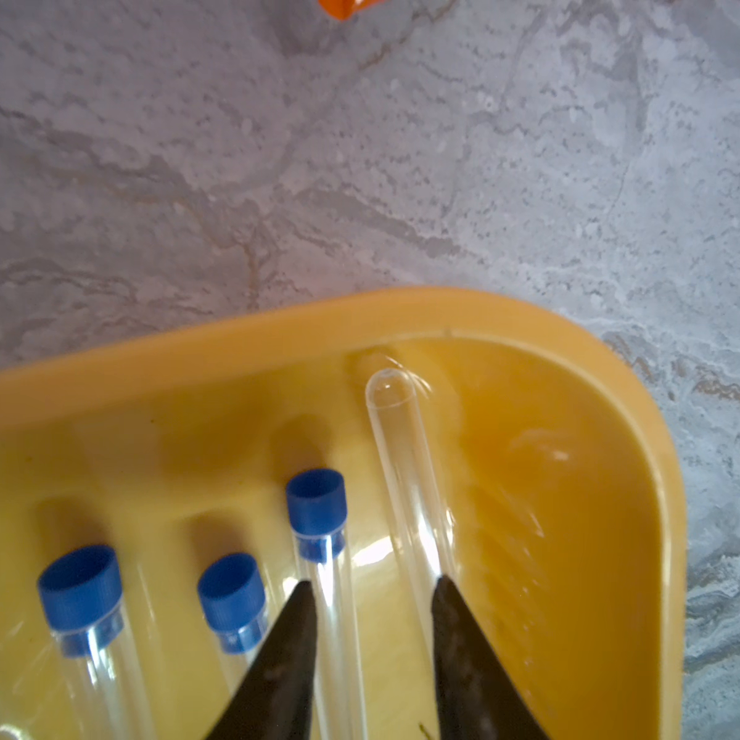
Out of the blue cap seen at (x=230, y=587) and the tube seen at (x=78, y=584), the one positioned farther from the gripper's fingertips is the tube.
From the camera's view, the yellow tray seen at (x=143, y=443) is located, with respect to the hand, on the left.
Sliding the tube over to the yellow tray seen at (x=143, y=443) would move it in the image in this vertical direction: up.
